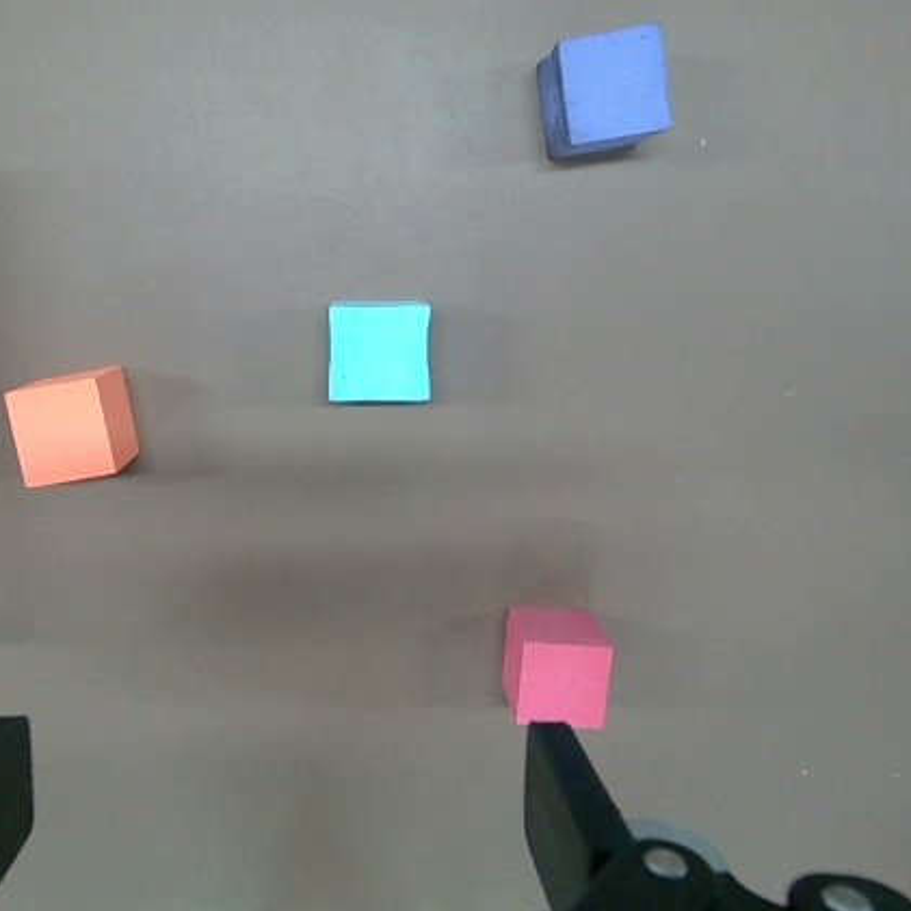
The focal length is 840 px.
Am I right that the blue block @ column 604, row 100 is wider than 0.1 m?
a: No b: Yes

a

